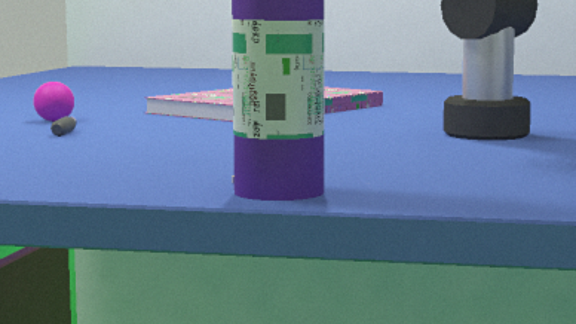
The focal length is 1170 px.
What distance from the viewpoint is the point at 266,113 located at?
2.451 ft

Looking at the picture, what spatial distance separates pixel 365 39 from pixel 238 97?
113.1cm

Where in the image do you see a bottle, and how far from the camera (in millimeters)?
[278,37], 739 millimeters

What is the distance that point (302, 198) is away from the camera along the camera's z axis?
0.759 meters

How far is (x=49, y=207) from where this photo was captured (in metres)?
0.755

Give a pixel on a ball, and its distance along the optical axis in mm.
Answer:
[54, 101], 1170 mm

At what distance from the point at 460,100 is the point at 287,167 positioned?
1.129ft

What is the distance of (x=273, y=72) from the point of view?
2.436 feet

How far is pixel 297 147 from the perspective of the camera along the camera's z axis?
2.468ft

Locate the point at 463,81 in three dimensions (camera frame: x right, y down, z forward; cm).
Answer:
(16.2, -7.5, 106.8)

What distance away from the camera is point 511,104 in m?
1.040

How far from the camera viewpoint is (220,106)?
3.936 ft

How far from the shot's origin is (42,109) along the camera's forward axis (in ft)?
3.849

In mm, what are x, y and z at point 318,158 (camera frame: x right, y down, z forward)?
(20, -2, 765)

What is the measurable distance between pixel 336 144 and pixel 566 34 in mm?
890
